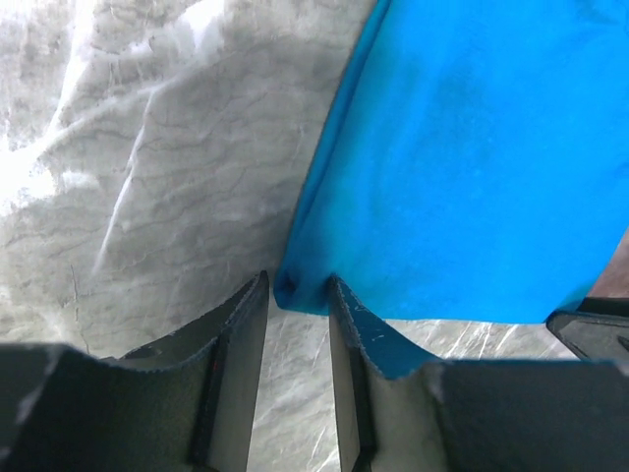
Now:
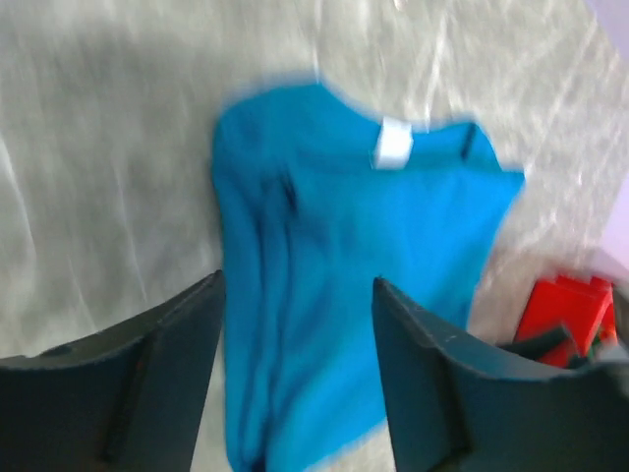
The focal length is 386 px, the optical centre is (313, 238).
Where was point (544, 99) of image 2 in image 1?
out of view
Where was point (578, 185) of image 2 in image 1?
out of view
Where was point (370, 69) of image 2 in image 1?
out of view
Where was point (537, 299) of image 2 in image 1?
out of view
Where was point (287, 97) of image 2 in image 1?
out of view
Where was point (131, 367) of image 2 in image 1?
on the gripper
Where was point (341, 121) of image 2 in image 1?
out of view
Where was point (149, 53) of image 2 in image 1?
out of view
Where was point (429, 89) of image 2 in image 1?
out of view
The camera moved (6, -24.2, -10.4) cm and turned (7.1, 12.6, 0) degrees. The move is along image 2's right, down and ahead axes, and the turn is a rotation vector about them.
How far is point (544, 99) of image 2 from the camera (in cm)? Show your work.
Same point in image 1: out of view, so can't triangulate
Depth ≈ 35.2 cm
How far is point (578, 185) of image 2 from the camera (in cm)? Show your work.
Same point in image 1: out of view, so can't triangulate
Depth ≈ 48.0 cm
